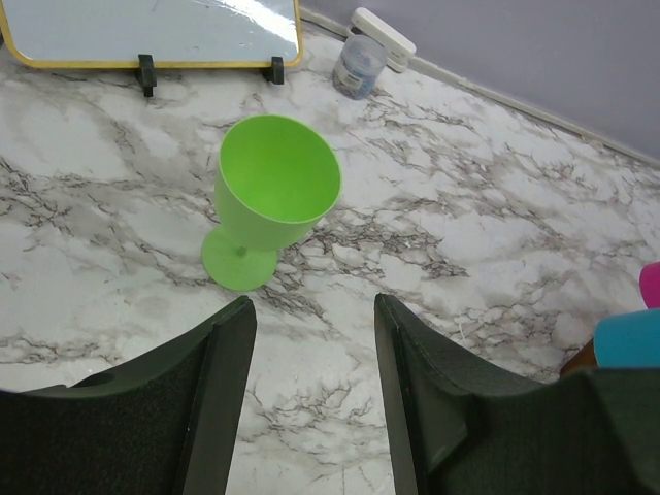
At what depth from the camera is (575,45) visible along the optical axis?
0.611 metres

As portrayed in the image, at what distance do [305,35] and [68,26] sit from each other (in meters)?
0.294

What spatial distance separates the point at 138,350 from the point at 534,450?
14.16 inches

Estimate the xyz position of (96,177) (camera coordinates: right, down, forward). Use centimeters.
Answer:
(-22.6, -7.1, 38.2)

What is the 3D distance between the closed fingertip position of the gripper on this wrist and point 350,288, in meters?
0.291

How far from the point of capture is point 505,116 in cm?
66.7

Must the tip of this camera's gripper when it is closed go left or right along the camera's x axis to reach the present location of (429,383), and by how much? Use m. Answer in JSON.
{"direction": "right", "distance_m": 0.024}

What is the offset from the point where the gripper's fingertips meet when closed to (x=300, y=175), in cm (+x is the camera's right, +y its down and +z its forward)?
(-1.8, -7.8, 16.3)

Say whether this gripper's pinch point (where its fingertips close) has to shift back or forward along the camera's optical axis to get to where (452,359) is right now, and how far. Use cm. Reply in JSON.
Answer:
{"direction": "back", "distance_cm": 6.4}

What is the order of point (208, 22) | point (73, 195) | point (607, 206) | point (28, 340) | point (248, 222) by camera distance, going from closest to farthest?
point (248, 222) < point (28, 340) < point (73, 195) < point (208, 22) < point (607, 206)

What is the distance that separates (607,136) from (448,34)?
39.6 cm

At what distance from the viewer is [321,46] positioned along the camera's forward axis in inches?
22.16

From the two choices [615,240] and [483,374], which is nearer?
[483,374]

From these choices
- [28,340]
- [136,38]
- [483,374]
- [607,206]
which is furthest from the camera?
[607,206]

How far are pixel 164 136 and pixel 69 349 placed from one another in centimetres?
22.7

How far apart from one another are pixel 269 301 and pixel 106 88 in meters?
0.282

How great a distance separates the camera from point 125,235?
14.65 inches

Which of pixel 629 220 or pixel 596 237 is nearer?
pixel 596 237

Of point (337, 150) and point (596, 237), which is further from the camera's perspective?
point (596, 237)

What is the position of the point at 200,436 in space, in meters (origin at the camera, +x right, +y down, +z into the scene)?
(-0.028, 0.039, 0.085)

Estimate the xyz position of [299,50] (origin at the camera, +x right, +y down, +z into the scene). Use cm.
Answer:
(-4.2, -25.0, 49.5)

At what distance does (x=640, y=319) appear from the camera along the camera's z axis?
36.2cm

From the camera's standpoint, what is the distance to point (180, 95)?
45.0 centimetres

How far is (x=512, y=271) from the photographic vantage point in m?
0.539

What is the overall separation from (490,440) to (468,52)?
2.305ft

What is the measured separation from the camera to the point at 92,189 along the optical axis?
0.376 m

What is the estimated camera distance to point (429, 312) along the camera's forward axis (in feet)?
1.528
